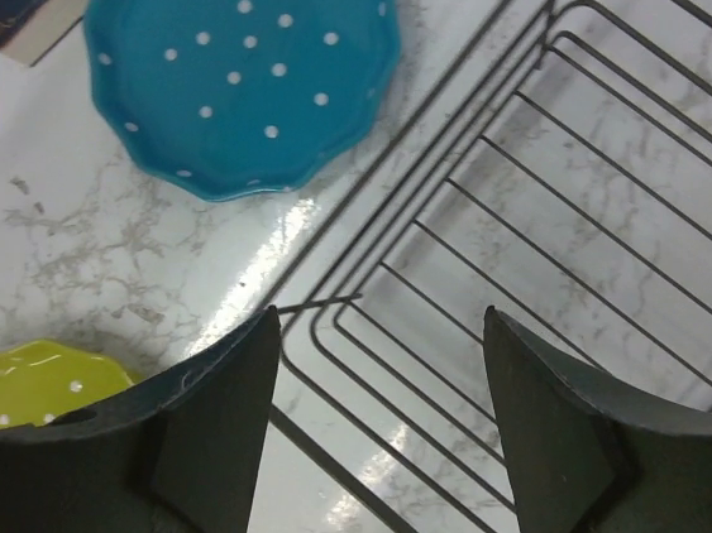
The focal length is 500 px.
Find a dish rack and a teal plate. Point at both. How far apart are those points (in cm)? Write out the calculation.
Dish rack: at (587, 182), depth ≈ 29.0 cm
Teal plate: at (244, 63), depth ≈ 30.5 cm
Difference in the image plane ≈ 21.9 cm
Depth difference = 30.5 − 29.0 = 1.5 cm
Straight-line distance = √(difference in the image plane² + depth difference²) = √(21.9² + 1.5²) = 22.0 cm
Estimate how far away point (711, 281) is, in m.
0.282
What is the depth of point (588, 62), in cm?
28.7
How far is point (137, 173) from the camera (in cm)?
32.7
